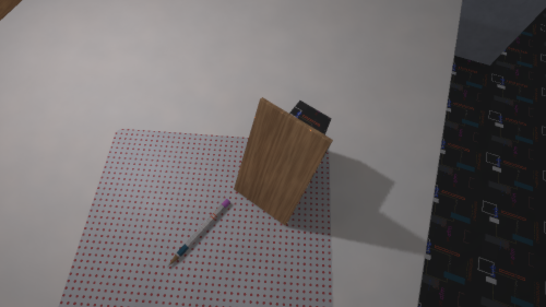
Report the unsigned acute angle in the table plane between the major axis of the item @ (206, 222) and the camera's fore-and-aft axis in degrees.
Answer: 34°
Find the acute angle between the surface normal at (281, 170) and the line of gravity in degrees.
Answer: 67°
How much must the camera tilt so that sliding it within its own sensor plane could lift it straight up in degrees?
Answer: 64°
